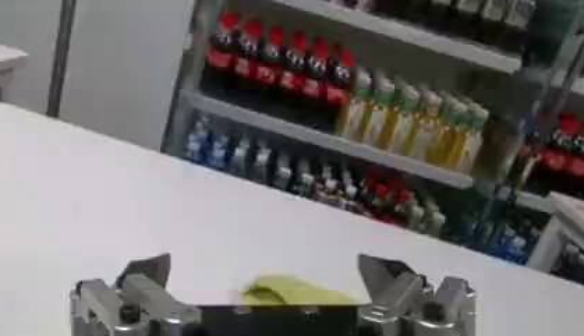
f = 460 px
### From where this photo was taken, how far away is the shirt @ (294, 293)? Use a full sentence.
The distance between the lens and the shirt @ (294, 293) is 423 millimeters.

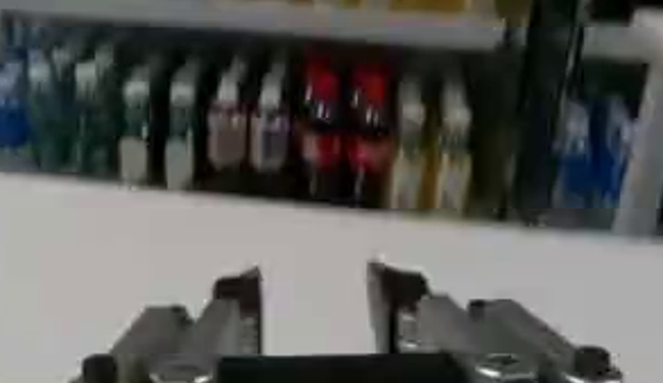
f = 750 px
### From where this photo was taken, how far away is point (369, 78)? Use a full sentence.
The distance between the lens and point (369, 78) is 1206 millimeters.

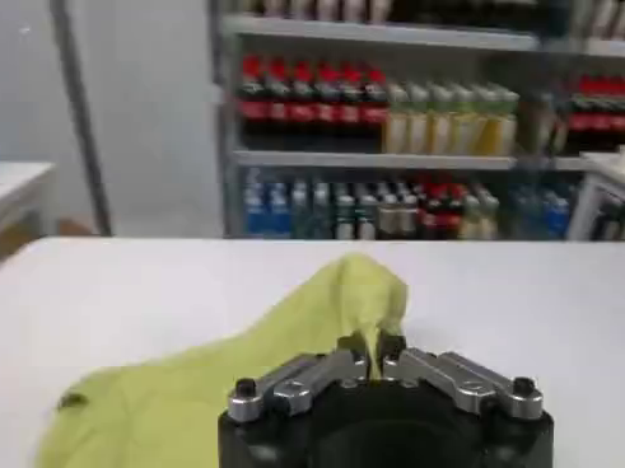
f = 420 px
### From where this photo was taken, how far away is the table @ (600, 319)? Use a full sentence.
The distance between the lens and the table @ (600, 319) is 459 millimeters.

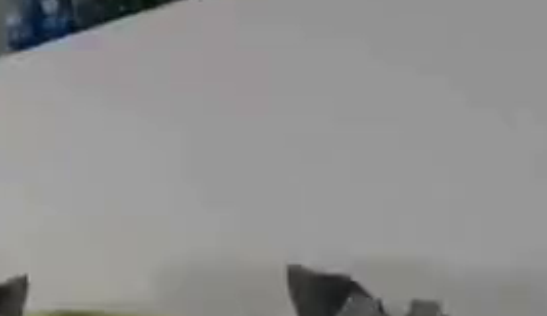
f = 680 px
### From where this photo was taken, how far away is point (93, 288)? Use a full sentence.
The distance between the lens and point (93, 288) is 281 millimeters.

